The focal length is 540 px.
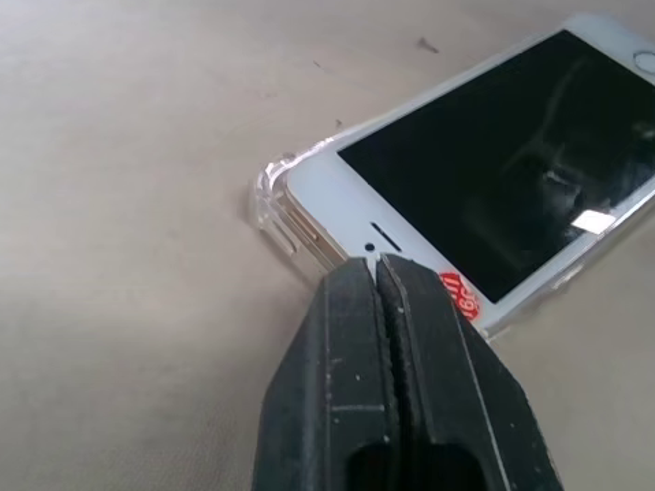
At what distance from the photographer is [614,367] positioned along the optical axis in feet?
0.350

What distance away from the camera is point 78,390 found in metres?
0.091

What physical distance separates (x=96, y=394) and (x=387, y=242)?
0.206 ft

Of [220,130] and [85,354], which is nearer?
[85,354]

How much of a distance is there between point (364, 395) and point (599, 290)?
82 mm

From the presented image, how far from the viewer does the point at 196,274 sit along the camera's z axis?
0.356 feet

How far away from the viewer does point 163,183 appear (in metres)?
0.121

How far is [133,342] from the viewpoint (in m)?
0.098

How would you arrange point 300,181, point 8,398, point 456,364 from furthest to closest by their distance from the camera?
point 300,181 > point 8,398 > point 456,364

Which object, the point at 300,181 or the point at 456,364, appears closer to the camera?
the point at 456,364

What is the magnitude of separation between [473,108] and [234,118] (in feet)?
0.200

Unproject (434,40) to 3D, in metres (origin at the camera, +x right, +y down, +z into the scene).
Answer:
(0.033, -0.064, 0.168)

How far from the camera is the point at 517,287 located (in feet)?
0.365

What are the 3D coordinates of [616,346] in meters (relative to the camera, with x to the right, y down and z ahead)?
(0.059, 0.021, 0.110)

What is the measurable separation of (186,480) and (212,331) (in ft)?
0.088

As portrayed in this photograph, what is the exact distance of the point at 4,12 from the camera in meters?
0.150

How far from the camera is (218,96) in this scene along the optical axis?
140 millimetres
